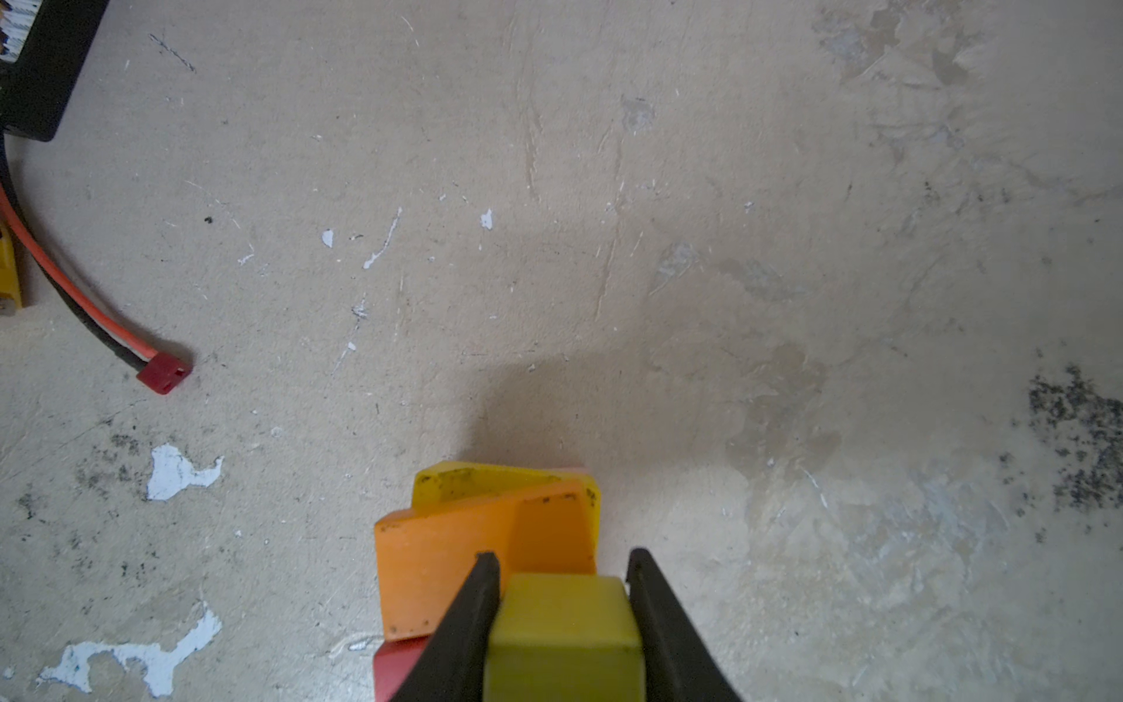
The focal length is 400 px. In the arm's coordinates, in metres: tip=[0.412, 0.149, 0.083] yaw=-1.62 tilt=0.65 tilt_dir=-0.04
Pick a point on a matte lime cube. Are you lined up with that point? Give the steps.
Matte lime cube: at (562, 639)
Where the gripper would land, going straight down: (556, 575)
Offset right in the picture: about 0.001 m
Offset up in the picture: about -0.002 m
Picture right, in the arm's axes = (cos(yaw), sin(yaw)) = (cos(-1.62), sin(-1.62)) = (-0.049, -0.999)
Picture up, in the arm's axes = (-sin(yaw), cos(yaw)) = (0.999, -0.049)
Move = offset right * picture right + offset up * picture up = 0.001 * (-0.049, -0.999) + (-0.002) * (0.999, -0.049) = (-0.002, -0.001) m
New position = tip + move = (0.412, 0.149) + (-0.002, -0.001) = (0.410, 0.148) m
Length of the move = sqrt((-0.002)^2 + (-0.001)^2) = 0.002 m
Lined up (within 0.02 m)? 0.002 < 0.02, so yes
